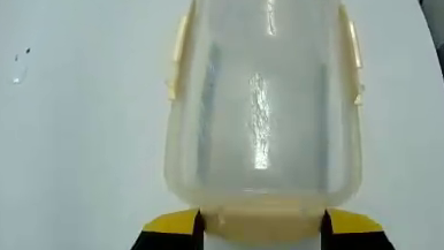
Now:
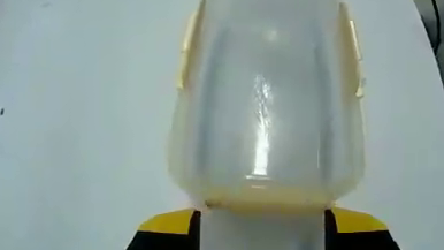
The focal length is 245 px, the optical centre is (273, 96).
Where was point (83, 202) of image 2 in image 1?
[112, 102]
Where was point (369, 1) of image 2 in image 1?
out of view
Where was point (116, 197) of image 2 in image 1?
[148, 90]
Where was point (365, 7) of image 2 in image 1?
out of view
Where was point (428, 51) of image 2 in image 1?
out of view
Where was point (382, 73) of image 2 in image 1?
out of view
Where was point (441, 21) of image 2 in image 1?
out of view
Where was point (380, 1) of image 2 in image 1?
out of view
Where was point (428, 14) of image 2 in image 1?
out of view
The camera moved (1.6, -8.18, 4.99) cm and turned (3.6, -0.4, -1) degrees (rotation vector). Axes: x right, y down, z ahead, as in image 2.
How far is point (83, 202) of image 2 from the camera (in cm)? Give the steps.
In image 1: (112, 102)
Lens distortion: too large to triangulate
Estimated depth ≈ 16.0 cm
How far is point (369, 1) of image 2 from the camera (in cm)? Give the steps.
In image 1: out of view, so can't triangulate
Estimated depth ≈ 27.9 cm
